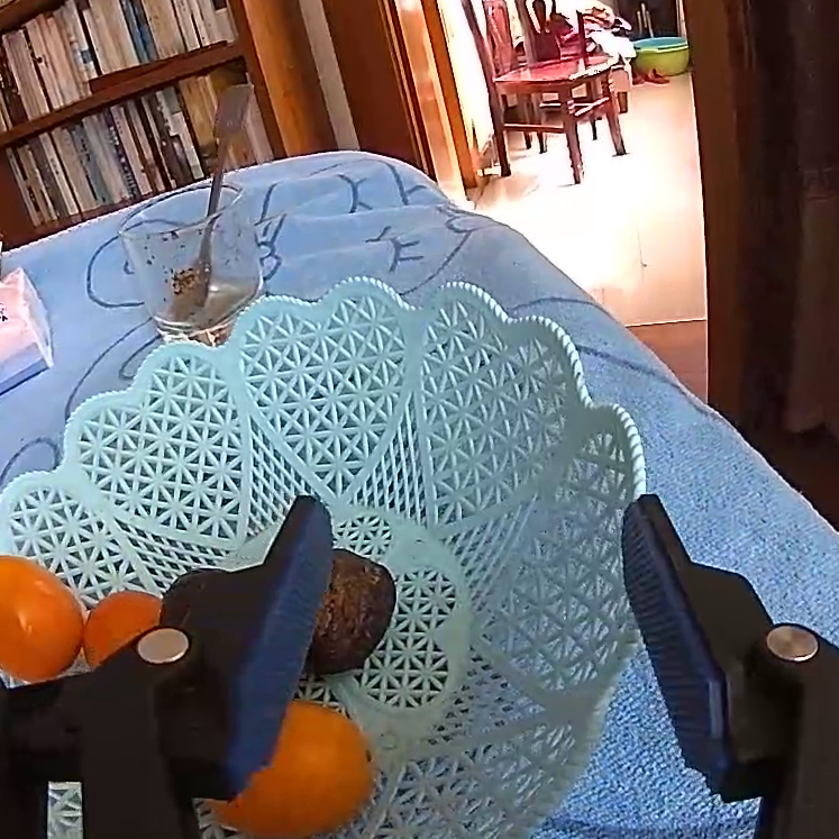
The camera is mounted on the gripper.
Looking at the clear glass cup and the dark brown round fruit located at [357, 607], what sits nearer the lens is the dark brown round fruit.
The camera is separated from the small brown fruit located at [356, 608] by eighteen centimetres.
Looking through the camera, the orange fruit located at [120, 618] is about seventeen centimetres away.
